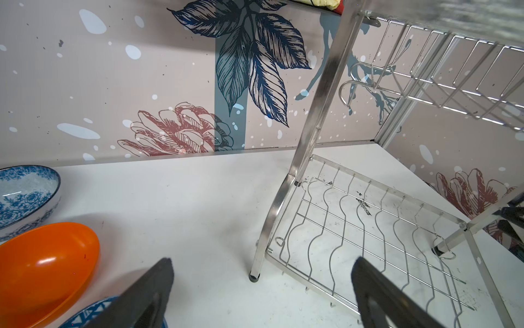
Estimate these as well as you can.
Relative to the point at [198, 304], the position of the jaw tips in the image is higher.
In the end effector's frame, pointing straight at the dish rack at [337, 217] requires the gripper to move down.
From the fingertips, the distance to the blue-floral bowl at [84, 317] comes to 22 cm.
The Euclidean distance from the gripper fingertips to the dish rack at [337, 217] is 36 cm.
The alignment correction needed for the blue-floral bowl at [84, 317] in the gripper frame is 17 cm to the left and 13 cm down.
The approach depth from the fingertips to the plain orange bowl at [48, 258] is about 10 cm.
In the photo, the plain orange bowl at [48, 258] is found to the left of the gripper.
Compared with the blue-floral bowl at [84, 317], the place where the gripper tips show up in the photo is higher.
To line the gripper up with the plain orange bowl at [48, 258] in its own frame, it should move 27 cm to the left and 12 cm down.
